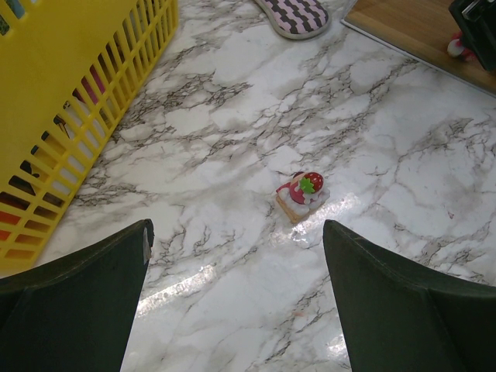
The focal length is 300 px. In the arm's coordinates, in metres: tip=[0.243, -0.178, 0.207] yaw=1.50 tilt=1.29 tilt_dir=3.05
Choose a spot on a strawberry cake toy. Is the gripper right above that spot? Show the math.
Strawberry cake toy: pixel (304, 194)
Going straight down, the gripper lands at: (235, 279)
Error right in the picture: about 0.068 m
Error up in the picture: about 0.076 m
Picture right, in the arm's axes = (cos(yaw), sin(yaw)) = (cos(1.50), sin(1.50)) = (0.071, 0.997)
Picture up, in the arm's axes = (-sin(yaw), cos(yaw)) = (-0.997, 0.071)
Move = error right * picture right + error up * picture up = 0.068 * (0.071, 0.997) + 0.076 * (-0.997, 0.071) = (-0.071, 0.073) m
Goal = tip + move = (0.243, -0.178) + (-0.071, 0.073) = (0.172, -0.105) m
Length of the move = sqrt((-0.071)^2 + 0.073^2) = 0.102 m
Lined up (within 0.02 m)? 0.102 >= 0.02, so no
